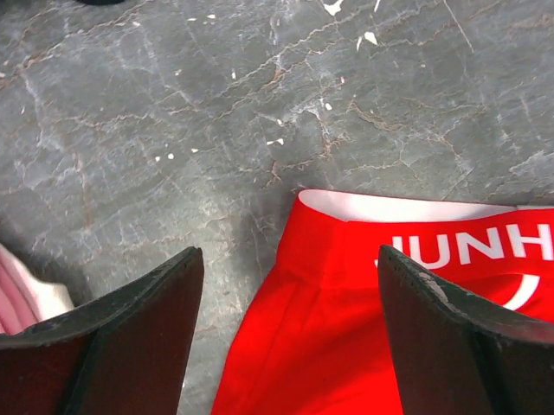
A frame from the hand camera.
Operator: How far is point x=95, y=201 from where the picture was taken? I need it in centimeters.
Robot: The camera is 21.3 cm from point x=95, y=201.
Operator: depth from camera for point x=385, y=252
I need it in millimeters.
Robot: I'd say 135 mm.
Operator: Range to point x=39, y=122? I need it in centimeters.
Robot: Approximately 21.1 cm.
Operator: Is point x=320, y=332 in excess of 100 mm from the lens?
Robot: Yep
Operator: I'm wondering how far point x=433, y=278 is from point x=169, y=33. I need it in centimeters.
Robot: I get 18.1 cm.
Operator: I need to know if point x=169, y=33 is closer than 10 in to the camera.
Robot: Yep
